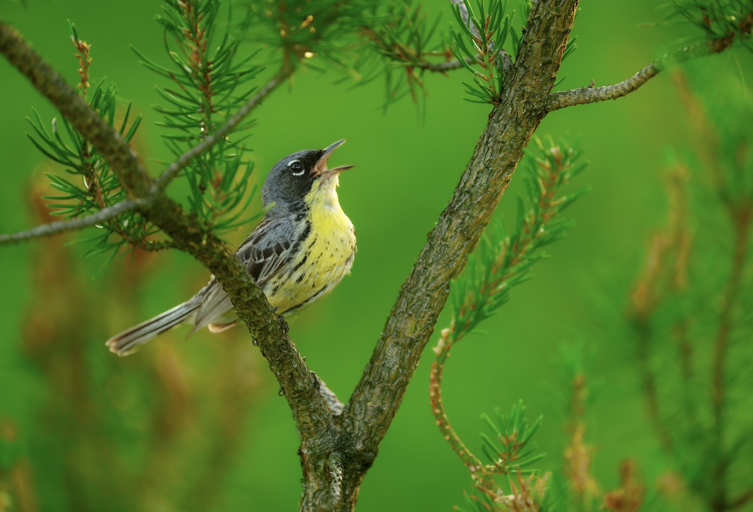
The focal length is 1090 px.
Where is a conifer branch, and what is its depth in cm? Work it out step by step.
Position in the image: (459, 226)
Opposite edges: (304, 501), (568, 0)
Size in the image = sqrt((568 - 304)^2 + (501 - 0)^2) = 566 px
Physical size ≈ 27.5 cm
Distance from the camera = focal length * physical size / size in the image = 1090 * 27.5 / 566 = 53.0 cm
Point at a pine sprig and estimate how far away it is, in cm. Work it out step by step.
Position in the image: (90, 166)
Opposite edges: (70, 24), (110, 256)
Size in the image = sqrt((110 - 70)^2 + (256 - 24)^2) = 235 px
Physical size ≈ 10.6 cm
Distance from the camera = focal length * physical size / size in the image = 1090 * 10.6 / 235 = 49.2 cm
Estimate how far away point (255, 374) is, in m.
0.746
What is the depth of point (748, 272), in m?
0.545
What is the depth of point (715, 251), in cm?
55.1
